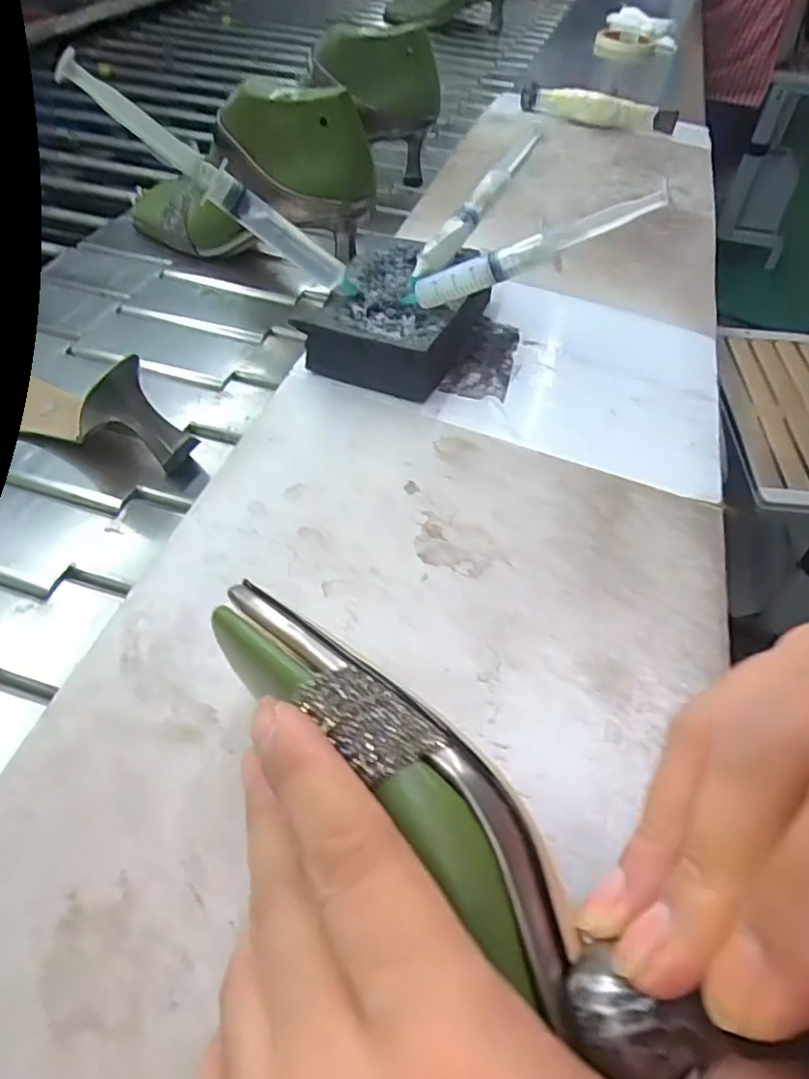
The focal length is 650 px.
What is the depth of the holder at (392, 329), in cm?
40.4
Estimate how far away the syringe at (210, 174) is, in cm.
34.1
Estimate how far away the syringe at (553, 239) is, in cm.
34.1
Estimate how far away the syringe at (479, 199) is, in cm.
41.9
